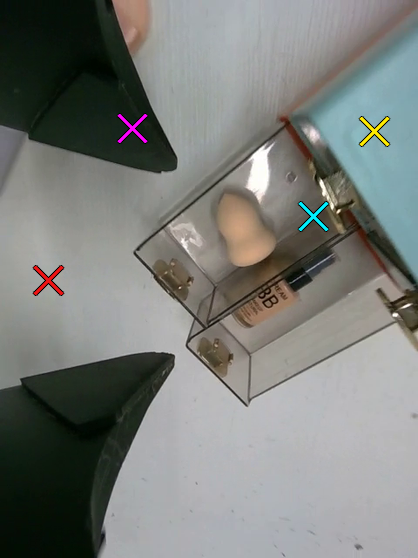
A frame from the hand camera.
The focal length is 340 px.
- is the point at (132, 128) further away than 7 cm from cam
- yes
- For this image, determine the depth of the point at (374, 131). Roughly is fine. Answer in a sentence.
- The depth of the point at (374, 131) is 12 cm.
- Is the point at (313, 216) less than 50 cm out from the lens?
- yes
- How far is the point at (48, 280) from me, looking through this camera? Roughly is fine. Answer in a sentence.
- From where the picture was taken, the point at (48, 280) is about 34 cm away.
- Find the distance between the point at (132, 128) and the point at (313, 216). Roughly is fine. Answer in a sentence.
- The distance from the point at (132, 128) to the point at (313, 216) is 21 cm.
